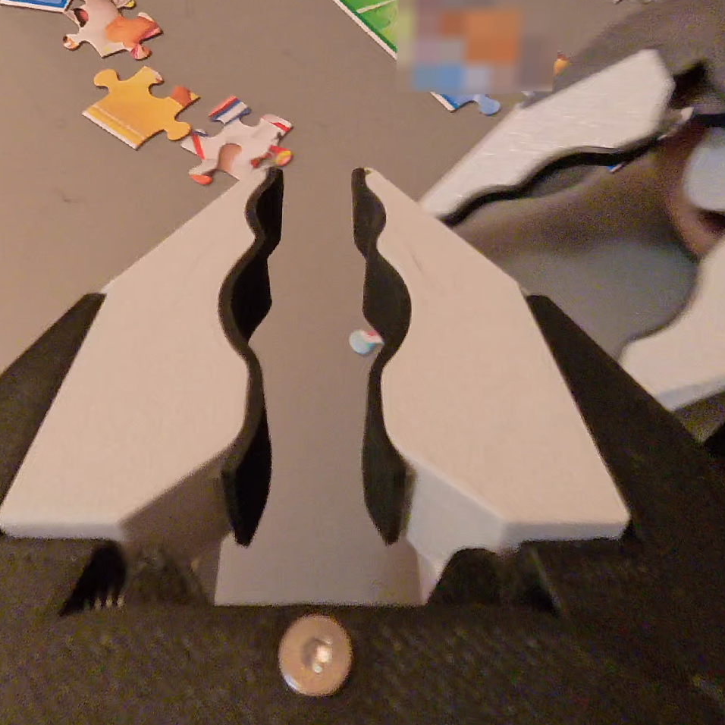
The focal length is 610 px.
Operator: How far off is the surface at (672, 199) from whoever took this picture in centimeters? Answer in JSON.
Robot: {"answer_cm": 21.9}
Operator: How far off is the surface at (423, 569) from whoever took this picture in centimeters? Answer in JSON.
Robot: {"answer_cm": 19.9}
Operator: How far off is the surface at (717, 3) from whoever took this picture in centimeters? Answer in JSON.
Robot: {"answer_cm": 16.6}
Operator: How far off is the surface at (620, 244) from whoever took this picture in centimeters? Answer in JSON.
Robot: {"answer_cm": 25.7}
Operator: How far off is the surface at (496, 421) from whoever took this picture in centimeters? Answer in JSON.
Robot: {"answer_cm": 7.9}
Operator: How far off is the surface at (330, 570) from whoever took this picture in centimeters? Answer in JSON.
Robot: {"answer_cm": 19.8}
